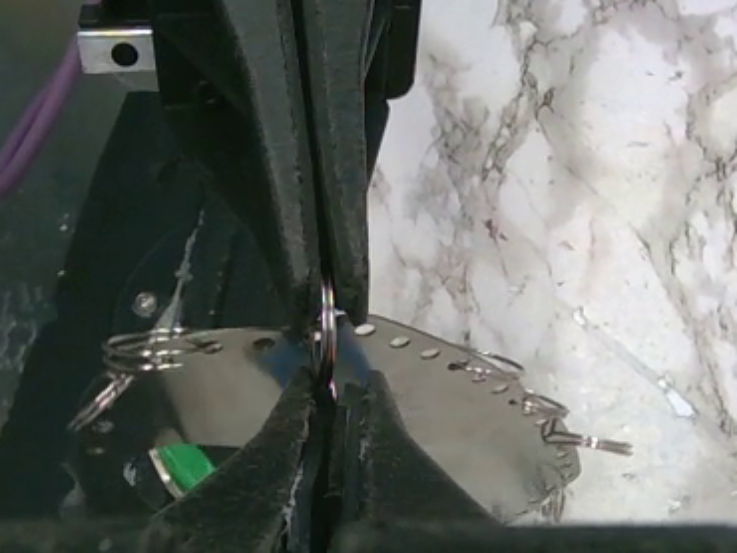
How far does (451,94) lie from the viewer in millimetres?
413

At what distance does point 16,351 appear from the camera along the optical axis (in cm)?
35.5

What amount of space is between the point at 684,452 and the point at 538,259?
10.4cm

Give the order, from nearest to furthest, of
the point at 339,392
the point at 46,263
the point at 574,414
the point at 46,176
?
the point at 339,392 < the point at 574,414 < the point at 46,263 < the point at 46,176

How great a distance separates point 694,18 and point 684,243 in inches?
5.93

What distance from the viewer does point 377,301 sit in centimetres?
35.1

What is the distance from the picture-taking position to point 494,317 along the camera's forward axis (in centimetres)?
34.0

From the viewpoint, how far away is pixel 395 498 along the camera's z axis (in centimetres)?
8.4

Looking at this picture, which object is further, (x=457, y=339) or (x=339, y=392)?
(x=457, y=339)

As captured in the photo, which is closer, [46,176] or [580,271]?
[580,271]

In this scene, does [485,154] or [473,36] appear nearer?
[485,154]

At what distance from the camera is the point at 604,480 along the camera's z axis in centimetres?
29.7

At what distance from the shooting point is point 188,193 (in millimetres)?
393

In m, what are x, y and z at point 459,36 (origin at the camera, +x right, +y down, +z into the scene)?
(0.051, -0.134, 0.436)

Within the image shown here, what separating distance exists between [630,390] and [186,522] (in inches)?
10.57

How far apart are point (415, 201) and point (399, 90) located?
0.183 meters

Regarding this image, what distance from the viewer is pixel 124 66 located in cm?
18.4

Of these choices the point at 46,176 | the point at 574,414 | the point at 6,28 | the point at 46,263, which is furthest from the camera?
the point at 6,28

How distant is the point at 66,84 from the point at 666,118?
0.327 metres

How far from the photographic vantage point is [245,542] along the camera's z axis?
0.071 m

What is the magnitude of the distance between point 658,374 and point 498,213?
4.10 inches

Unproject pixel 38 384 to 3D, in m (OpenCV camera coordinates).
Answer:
(-0.145, 0.048, 0.345)

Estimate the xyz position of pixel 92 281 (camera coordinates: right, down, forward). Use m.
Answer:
(-0.130, 0.002, 0.371)
